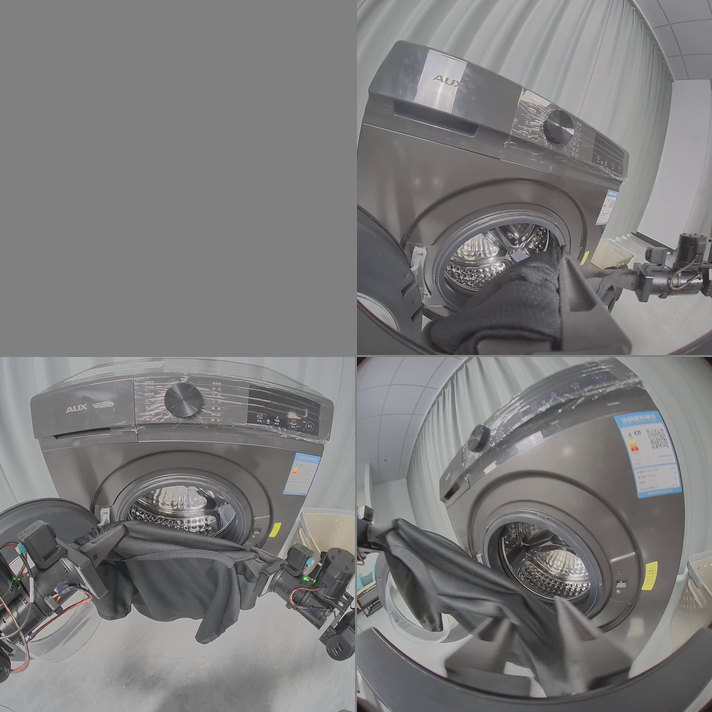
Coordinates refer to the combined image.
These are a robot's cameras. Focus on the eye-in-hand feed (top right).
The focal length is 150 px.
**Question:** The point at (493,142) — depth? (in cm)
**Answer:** 21.8 cm

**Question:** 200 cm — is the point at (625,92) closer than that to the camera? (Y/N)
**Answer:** Y

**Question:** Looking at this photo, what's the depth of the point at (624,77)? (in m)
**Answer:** 1.067 m

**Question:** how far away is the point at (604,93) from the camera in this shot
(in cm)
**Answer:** 100.2 cm

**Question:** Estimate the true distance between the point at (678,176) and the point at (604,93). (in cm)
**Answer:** 183.3 cm

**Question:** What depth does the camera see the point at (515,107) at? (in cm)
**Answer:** 22.0 cm

